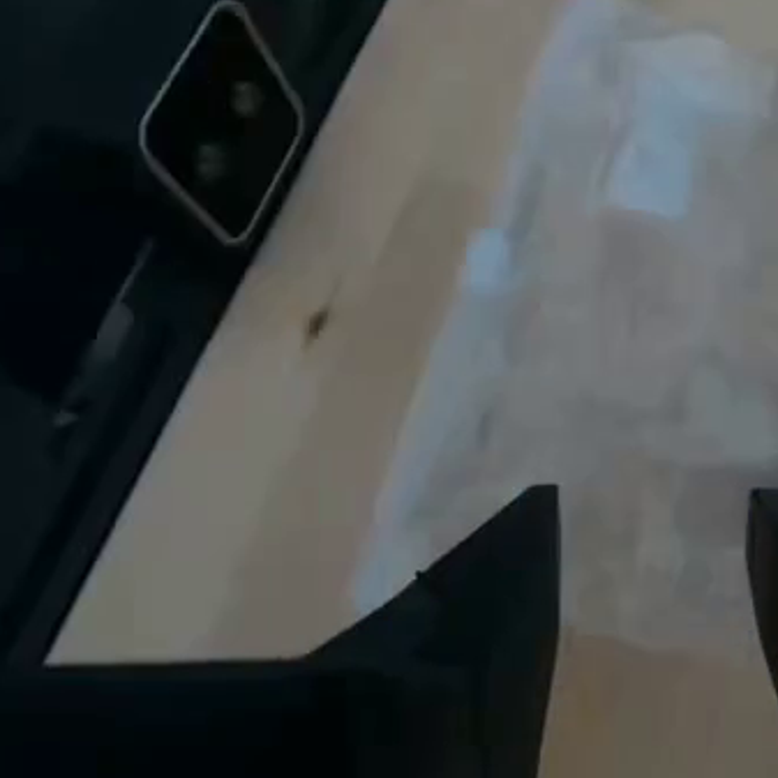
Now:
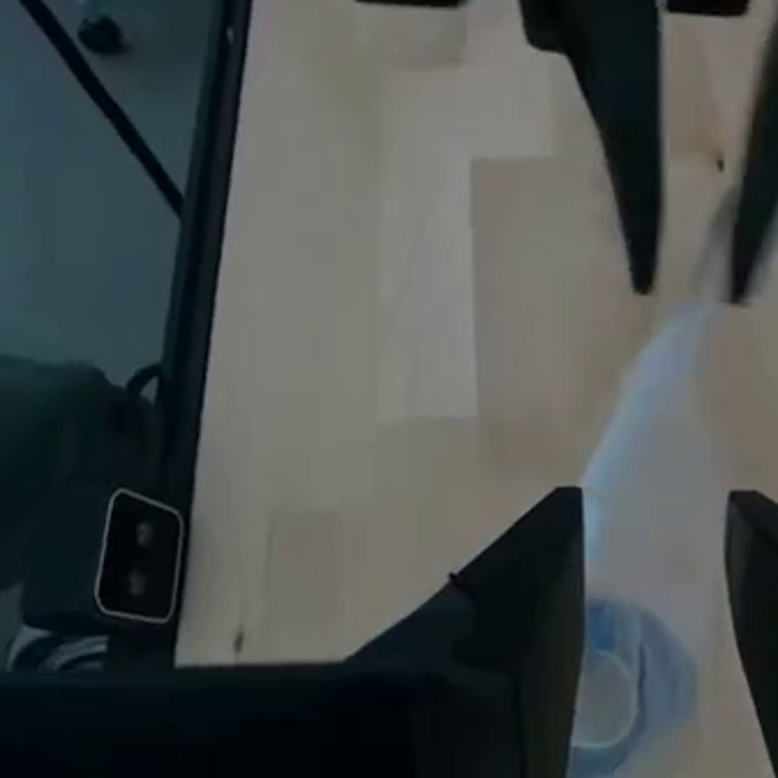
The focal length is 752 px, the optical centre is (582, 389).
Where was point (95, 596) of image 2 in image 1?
[140, 132]
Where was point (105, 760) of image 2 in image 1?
on the gripper
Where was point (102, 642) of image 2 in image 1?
[146, 253]
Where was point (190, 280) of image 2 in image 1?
out of view
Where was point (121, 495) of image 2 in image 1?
[226, 12]
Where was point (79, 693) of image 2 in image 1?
on the gripper
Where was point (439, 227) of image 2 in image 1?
out of view
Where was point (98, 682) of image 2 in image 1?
on the gripper
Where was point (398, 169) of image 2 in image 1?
out of view
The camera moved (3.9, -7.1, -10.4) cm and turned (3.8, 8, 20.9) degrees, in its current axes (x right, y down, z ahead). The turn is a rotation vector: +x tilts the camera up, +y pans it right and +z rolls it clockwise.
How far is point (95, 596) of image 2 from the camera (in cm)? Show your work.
Same point in image 1: (140, 132)
Lens distortion: small
With the camera's turn undone = (140, 132) rotated by (-3.8, -8, -20.9) degrees = (-68, 370)
Parallax in y = 370 - 596 = -226 px
Pixels from centre = 370 - 389 = -19 px
Depth = (focal length * move down - pixels from centre * move ahead) / parallax = (752 * (-7.1) - (-19) * (-10.4)) / (-226) = (-5339.2 - 197.6) / (-226) = -5536.8 / (-226) = 24.5 cm
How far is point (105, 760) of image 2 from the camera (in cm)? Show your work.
Same point in image 1: it moves with the camera, so can't triangulate
Depth: about 3.6 cm
